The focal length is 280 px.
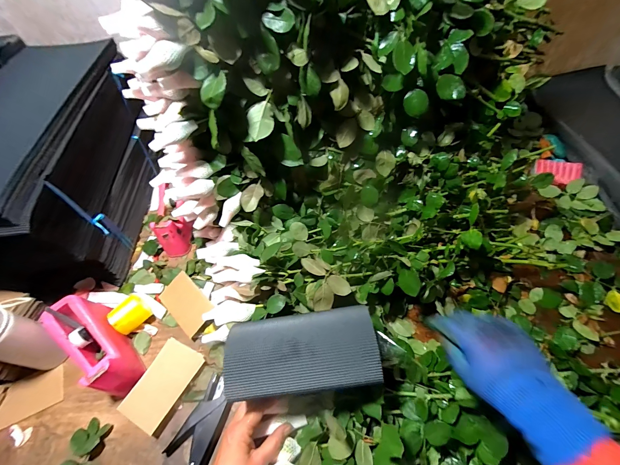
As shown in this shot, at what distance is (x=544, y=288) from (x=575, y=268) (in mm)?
96

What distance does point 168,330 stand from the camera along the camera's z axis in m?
0.602

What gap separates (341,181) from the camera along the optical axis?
23.24 inches

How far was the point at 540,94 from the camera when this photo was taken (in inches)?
41.78

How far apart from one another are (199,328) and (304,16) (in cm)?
57.8

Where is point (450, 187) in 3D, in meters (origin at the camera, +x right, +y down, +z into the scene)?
(0.285, -0.092, 0.567)

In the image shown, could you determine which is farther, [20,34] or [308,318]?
[20,34]

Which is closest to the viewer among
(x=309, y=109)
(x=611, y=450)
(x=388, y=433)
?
(x=611, y=450)

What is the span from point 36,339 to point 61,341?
0.575 feet

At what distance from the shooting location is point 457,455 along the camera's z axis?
1.385 ft

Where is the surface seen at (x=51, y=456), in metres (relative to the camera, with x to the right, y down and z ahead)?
(-0.460, 0.399, 0.495)

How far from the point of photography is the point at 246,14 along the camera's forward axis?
0.371m

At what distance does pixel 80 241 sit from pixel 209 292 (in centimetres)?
26.3

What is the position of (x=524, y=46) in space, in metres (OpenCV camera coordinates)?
(0.452, -0.392, 0.587)

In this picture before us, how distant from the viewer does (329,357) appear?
378 mm

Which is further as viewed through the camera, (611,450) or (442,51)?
(442,51)

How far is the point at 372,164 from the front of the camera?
1.918ft

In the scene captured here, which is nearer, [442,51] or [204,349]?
[442,51]

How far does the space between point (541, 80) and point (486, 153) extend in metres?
0.156

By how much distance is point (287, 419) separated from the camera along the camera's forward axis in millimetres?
441

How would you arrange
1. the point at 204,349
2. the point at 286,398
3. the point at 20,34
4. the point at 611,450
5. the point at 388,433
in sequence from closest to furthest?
the point at 611,450, the point at 388,433, the point at 286,398, the point at 204,349, the point at 20,34

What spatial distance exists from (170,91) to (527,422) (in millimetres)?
606

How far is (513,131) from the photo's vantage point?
2.992 feet
